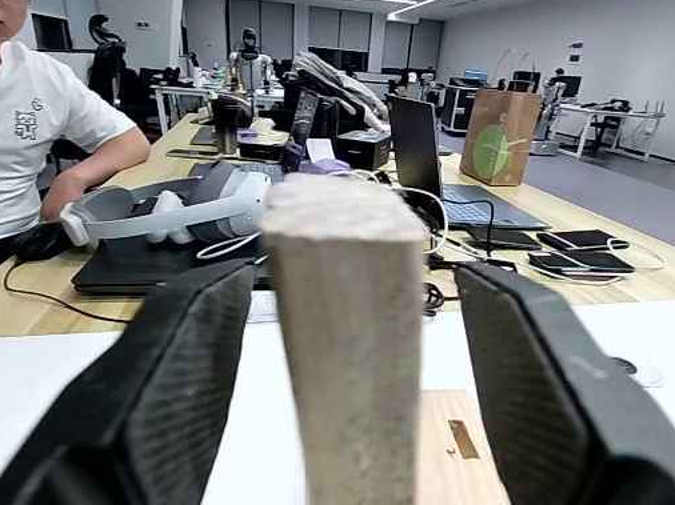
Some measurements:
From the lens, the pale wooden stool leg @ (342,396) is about 94 mm away.
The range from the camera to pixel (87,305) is 521 mm.
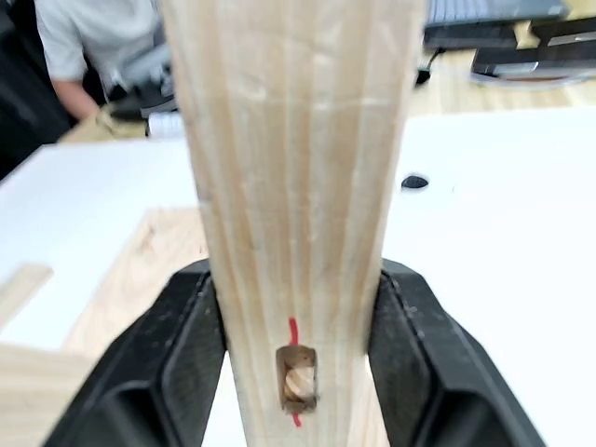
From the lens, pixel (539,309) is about 198 mm away.
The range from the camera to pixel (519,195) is 259 mm.
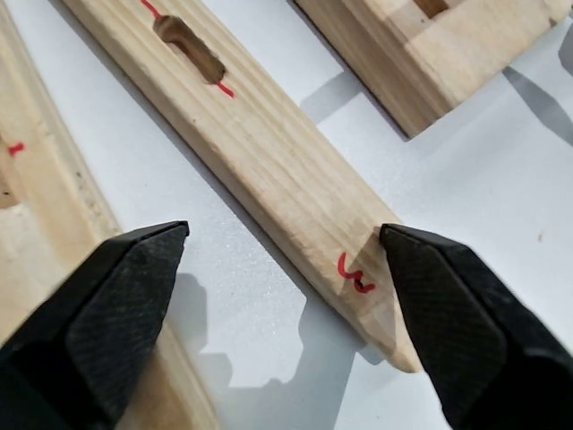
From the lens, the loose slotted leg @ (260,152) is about 105 mm away.
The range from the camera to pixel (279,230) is 103 mm.
